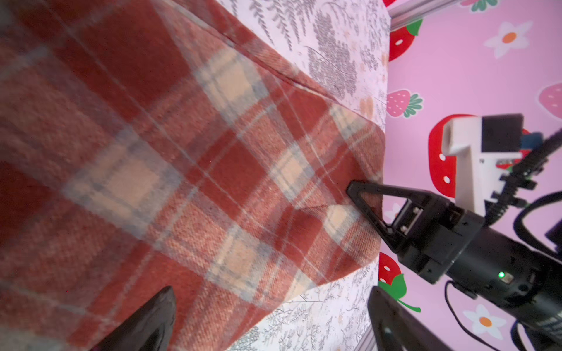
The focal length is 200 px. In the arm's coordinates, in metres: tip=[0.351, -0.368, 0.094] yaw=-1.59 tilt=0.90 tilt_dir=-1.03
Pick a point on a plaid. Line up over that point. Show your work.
Plaid: at (182, 157)
Going straight down, the gripper lands at: (202, 258)
Gap right in the picture: about -0.012 m
Gap up in the picture: about 0.067 m
Picture right, in the arm's axes = (cos(yaw), sin(yaw)) = (cos(-1.59), sin(-1.59)) = (-0.019, -1.000)
Picture up, in the arm's axes = (-sin(yaw), cos(yaw)) = (1.000, -0.019)
Move = gap right * picture right + gap up * picture up = -0.012 * (-0.019, -1.000) + 0.067 * (1.000, -0.019) = (0.067, 0.011) m
Target = tip + move = (0.351, -0.368) + (0.067, 0.011) = (0.418, -0.357) m
Distance to move = sqrt(0.067^2 + 0.011^2) = 0.068 m
Lined up to begin with (within 0.02 m)? 0.068 >= 0.02, so no
